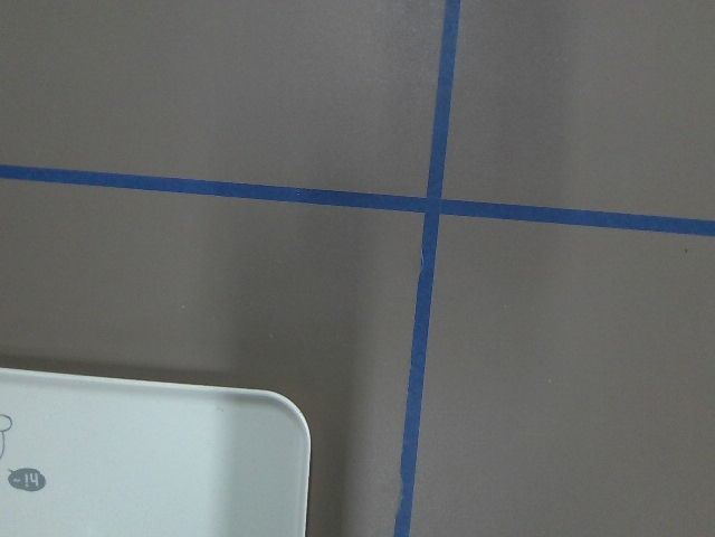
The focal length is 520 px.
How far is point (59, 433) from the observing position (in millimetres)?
365

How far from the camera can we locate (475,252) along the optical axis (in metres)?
0.347

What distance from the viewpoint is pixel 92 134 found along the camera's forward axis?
37.0cm

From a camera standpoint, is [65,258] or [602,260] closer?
[602,260]

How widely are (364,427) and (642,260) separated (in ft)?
0.706

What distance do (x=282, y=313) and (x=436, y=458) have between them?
14.3 cm

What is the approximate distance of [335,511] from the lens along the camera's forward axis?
0.351 m

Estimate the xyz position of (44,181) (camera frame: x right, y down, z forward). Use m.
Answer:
(-0.227, -0.061, 0.373)

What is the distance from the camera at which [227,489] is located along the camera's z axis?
35.4 centimetres

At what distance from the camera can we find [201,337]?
361mm

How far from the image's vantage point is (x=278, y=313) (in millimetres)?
357

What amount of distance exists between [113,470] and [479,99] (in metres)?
0.361

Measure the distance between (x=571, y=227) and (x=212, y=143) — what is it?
25.2 centimetres

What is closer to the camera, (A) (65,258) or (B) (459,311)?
(B) (459,311)

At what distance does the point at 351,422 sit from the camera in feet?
1.152

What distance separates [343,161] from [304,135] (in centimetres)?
3.3

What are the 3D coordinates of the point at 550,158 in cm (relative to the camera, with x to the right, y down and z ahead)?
(12.8, -7.2, 34.3)

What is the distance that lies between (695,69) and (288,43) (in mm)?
272

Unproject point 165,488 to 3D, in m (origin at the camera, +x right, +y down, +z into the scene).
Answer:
(-0.133, 0.154, 0.358)

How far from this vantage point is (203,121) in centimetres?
36.4
